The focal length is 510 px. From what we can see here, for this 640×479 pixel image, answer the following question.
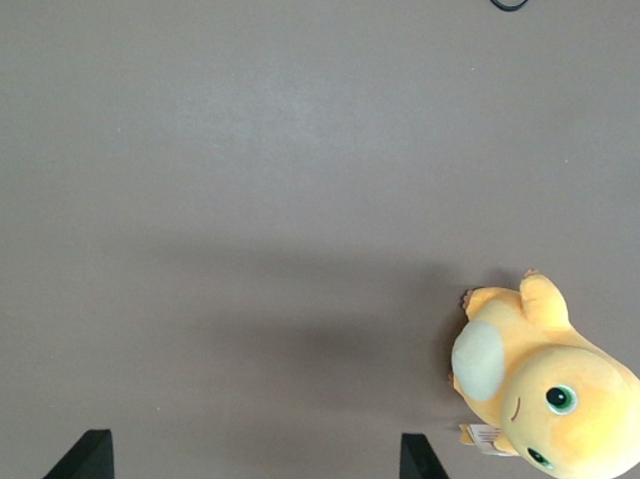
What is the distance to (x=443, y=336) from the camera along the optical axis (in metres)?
0.598

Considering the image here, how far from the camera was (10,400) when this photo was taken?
0.587m

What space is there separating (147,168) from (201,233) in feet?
0.302

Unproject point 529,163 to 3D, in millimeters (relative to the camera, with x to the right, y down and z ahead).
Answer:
(230, -83, 570)

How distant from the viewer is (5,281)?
1.850 feet

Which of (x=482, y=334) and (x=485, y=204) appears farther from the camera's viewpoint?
(x=485, y=204)

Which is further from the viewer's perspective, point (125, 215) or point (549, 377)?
point (125, 215)

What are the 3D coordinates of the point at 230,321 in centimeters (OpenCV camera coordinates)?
(-10.5, 9.7, 58.5)

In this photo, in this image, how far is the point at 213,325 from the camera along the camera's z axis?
1.917 feet

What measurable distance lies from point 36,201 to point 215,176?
20.2cm

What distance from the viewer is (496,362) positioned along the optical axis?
491mm

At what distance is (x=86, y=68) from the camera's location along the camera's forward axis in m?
0.534

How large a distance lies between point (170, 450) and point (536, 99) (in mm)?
590

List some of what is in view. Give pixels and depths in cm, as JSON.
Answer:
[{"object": "plush toy", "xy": [555, 398], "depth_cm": 47.0}]

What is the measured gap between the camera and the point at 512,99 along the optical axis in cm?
56.0

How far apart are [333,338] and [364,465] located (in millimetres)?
174

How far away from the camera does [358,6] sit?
1.771ft
